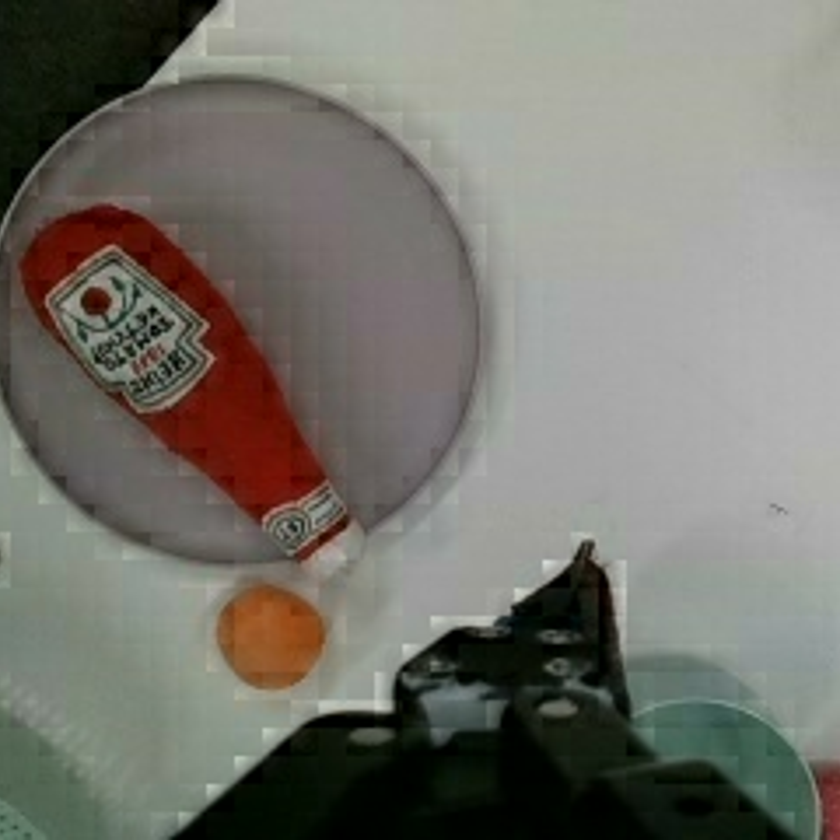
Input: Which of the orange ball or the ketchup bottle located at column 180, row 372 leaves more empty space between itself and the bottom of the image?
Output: The ketchup bottle
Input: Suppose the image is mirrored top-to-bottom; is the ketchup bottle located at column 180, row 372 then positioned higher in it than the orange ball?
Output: No
